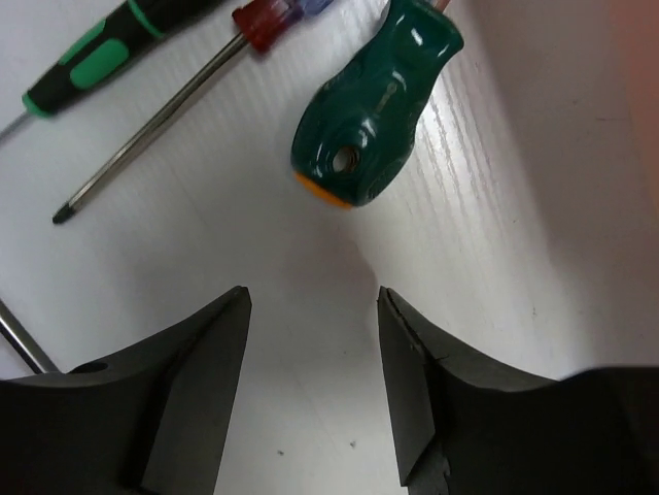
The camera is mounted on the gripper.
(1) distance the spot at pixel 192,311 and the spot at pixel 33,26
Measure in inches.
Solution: Looks like 4.4 inches.
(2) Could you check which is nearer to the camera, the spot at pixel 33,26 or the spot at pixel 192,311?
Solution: The spot at pixel 33,26, it seems.
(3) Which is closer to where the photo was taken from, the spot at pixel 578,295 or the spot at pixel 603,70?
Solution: The spot at pixel 603,70 is in front.
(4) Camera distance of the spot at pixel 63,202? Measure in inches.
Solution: Roughly 5.9 inches.
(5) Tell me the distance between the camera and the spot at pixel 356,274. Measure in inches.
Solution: The depth is 6.2 inches.
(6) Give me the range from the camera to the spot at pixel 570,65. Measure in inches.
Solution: The depth is 5.2 inches.
